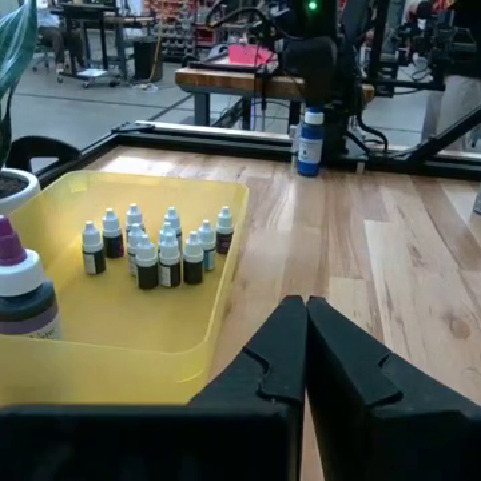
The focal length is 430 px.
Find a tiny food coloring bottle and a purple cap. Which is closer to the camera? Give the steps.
Tiny food coloring bottle: pixel (94, 246), depth: about 38.5 cm
Purple cap: pixel (10, 254), depth: about 22.2 cm
Depths: 22.2 < 38.5
Closer to the camera: purple cap
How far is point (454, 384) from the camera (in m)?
0.303
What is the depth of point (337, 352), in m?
0.075
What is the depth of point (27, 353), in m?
0.221
